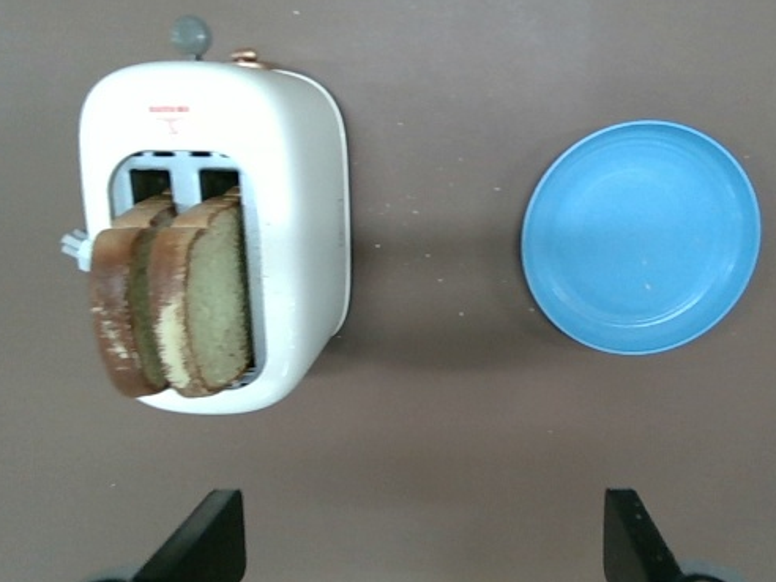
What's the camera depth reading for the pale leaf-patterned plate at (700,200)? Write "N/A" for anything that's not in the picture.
N/A

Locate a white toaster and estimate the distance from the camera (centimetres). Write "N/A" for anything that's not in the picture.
(302,232), 38.0 cm

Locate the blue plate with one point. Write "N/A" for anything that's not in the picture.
(642,235)

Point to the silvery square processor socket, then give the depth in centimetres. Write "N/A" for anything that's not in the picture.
N/A

